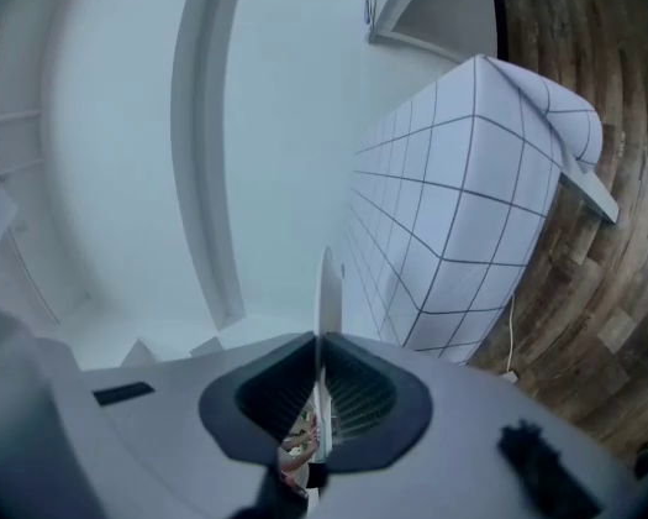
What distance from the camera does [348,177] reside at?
0.71 m

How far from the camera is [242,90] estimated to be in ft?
1.69

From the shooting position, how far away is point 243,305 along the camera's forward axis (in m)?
1.13

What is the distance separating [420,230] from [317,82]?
704 mm

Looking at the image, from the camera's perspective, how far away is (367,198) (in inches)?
18.32

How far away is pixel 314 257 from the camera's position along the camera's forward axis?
3.037 ft

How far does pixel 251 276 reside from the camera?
994 millimetres

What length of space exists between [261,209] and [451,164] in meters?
0.77

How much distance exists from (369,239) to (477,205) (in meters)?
0.29

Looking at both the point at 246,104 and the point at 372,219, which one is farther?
the point at 246,104

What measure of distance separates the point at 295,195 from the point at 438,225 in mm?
675

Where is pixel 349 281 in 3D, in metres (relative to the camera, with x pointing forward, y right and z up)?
(0.632, 0.088, -0.074)

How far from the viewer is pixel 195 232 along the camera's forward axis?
766 millimetres

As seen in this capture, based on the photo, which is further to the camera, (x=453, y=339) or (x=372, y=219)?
(x=372, y=219)

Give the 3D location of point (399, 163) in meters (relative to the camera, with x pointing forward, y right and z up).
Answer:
(0.267, 0.124, 0.154)

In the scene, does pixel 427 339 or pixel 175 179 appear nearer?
pixel 427 339

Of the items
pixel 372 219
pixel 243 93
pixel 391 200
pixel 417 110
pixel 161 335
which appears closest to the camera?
pixel 417 110

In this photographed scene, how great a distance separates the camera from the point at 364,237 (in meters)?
0.47

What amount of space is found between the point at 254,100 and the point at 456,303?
0.85 m

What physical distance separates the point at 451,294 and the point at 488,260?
2.17 inches

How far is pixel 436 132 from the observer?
16.1 centimetres

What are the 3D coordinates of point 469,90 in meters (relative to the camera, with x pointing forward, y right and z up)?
(0.100, 0.131, 0.144)

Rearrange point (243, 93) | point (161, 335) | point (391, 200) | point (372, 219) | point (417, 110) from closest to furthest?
1. point (417, 110)
2. point (391, 200)
3. point (372, 219)
4. point (243, 93)
5. point (161, 335)
